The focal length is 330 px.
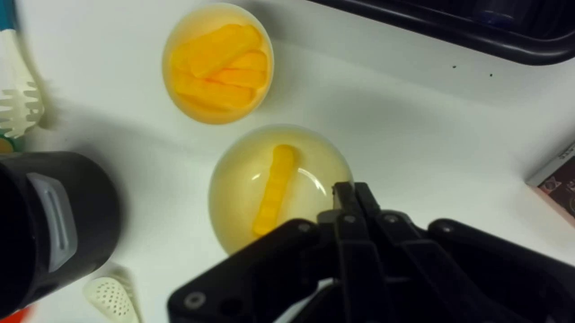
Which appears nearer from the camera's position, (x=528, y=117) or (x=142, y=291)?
(x=528, y=117)

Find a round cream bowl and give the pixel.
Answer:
(301,202)

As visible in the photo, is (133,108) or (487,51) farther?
(133,108)

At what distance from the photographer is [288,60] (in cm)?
25.2

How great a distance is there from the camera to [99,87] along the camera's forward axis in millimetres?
289

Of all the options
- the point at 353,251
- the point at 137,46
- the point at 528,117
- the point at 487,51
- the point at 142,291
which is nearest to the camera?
the point at 353,251

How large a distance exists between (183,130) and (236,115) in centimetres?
6.4

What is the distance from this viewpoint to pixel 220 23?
0.235 metres

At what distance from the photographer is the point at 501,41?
19.3cm

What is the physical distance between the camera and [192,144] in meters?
0.277

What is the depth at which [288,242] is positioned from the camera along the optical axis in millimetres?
111

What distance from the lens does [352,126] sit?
0.816ft

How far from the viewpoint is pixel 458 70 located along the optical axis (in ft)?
0.751

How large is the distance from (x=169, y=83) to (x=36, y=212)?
4.63 inches

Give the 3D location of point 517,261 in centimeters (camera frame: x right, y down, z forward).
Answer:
(7.0, 3.1, 10.1)

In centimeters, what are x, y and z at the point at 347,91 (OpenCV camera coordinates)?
(4.4, -5.2, 24.6)

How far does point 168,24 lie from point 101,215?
0.531 feet

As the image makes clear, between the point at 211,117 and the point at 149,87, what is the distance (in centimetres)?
7.9
